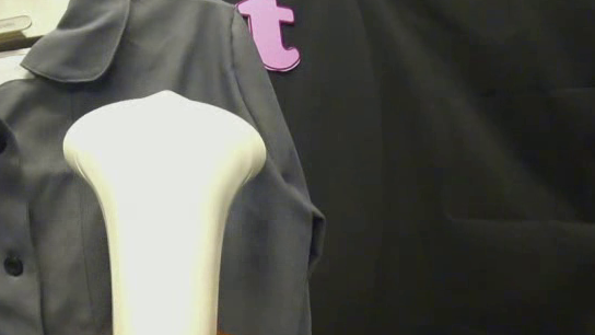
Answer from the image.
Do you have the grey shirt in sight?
yep
